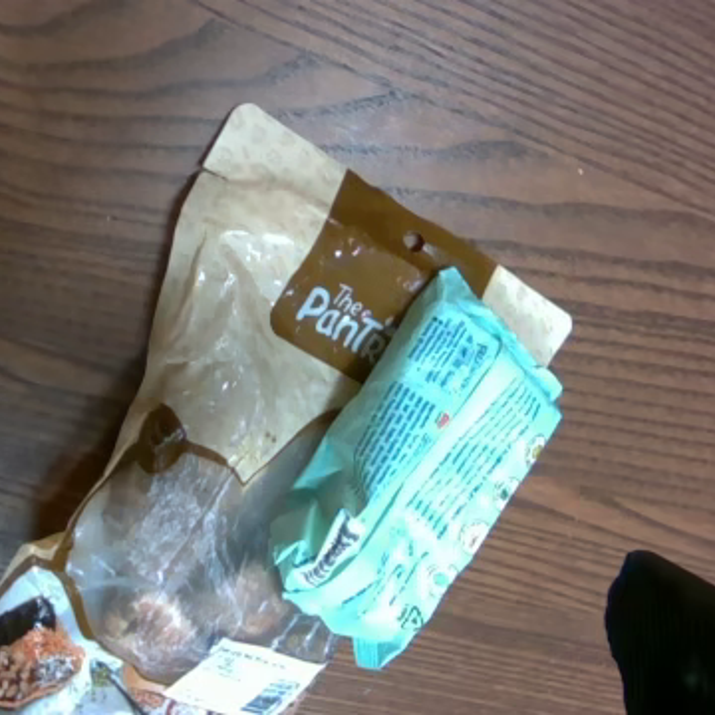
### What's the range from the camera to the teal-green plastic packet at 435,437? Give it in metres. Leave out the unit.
0.21

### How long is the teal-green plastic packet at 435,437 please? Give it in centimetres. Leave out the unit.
12

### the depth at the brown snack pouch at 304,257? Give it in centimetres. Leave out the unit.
21

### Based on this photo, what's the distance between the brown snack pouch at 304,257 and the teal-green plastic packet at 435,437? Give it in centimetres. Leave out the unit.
7

